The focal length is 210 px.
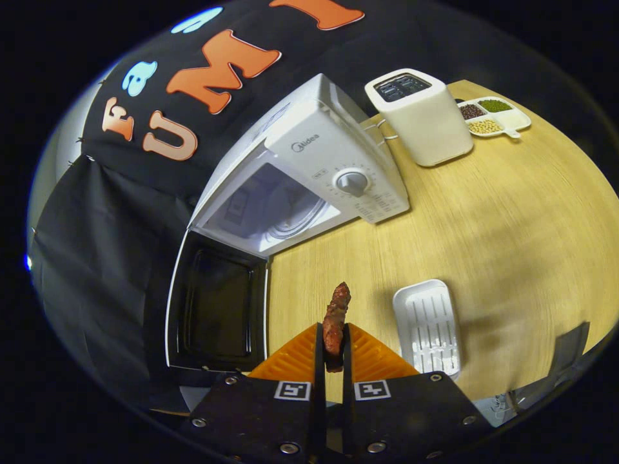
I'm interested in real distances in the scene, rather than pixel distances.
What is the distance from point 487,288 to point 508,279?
35 mm

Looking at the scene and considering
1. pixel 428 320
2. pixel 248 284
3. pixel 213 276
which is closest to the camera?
pixel 428 320

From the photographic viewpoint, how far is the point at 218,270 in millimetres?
459

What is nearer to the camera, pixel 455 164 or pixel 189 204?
pixel 455 164

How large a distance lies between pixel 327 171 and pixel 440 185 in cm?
20.7

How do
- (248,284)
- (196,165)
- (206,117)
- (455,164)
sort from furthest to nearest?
(196,165), (206,117), (248,284), (455,164)

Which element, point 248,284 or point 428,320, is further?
point 248,284

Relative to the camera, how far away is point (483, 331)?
16.8cm

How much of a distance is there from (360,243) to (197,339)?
1.281 ft

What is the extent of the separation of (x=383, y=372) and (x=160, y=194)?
1.282 m

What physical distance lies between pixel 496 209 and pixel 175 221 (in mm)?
1284

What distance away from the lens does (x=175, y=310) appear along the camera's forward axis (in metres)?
0.322

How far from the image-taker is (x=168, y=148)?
0.718 metres

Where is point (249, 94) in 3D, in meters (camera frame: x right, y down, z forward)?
(-0.210, -0.512, 0.525)

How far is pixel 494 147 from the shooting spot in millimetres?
238

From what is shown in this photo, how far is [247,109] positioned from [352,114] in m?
0.521

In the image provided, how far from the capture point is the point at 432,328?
0.661 ft

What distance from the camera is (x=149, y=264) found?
0.812 meters

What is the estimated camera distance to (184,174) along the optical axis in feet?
2.925

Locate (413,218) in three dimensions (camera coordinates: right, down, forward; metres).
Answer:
(0.172, -0.027, 0.320)

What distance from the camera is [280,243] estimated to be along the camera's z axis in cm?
50.5

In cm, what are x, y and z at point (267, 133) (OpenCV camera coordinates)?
(-5.5, -14.3, 23.7)

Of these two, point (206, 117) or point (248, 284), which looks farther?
point (206, 117)
